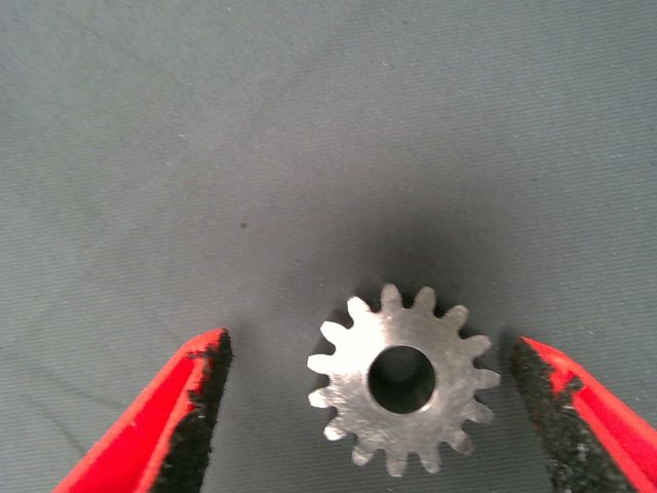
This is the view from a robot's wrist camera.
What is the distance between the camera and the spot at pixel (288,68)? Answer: 11.6 centimeters.
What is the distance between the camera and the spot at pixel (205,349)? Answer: 8.2 centimeters.
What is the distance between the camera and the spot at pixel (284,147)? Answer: 11.5 centimeters.
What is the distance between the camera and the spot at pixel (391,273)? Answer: 11.2 centimeters.
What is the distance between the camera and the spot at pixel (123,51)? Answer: 12.0 centimeters.
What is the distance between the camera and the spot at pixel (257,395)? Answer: 11.3 centimeters.
